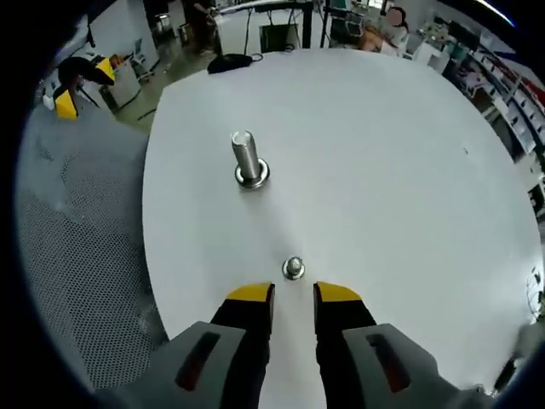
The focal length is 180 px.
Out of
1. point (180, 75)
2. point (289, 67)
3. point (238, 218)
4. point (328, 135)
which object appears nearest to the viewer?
point (238, 218)

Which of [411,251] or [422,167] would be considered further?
[422,167]

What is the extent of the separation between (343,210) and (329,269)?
6.5cm

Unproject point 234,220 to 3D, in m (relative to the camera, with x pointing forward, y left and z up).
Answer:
(0.186, 0.053, -0.017)

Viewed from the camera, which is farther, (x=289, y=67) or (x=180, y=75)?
(x=180, y=75)

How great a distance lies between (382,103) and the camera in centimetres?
27.9

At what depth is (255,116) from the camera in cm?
25.3

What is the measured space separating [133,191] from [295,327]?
0.295 metres

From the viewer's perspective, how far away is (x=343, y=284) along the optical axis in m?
0.158

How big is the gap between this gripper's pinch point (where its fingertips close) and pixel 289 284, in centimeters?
3.8

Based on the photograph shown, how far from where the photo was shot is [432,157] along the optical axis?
227 millimetres

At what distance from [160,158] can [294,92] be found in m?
0.255

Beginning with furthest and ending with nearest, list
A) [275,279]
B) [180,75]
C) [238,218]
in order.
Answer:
[180,75] > [238,218] > [275,279]

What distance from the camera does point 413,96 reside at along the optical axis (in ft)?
1.025

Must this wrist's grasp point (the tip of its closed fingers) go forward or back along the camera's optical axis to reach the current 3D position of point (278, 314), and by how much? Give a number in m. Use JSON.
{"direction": "forward", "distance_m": 0.019}

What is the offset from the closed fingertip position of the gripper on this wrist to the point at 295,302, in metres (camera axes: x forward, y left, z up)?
(0.024, 0.001, -0.037)

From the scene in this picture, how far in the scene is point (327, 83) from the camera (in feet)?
0.988

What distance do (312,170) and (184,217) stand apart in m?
0.162

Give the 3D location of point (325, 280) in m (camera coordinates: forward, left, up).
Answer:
(0.160, -0.040, -0.073)

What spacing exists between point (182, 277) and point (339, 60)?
0.586 m

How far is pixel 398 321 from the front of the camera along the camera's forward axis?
0.136 metres

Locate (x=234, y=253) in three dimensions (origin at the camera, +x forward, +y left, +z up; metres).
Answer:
(0.172, 0.050, -0.049)

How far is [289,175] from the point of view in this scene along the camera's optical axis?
0.207m

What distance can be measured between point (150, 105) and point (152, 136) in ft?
8.971

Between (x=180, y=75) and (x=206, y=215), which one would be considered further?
(x=180, y=75)

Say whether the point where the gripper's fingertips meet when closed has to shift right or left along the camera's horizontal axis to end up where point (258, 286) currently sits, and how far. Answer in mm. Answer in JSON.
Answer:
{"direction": "left", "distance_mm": 27}

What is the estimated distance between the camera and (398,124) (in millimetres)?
254
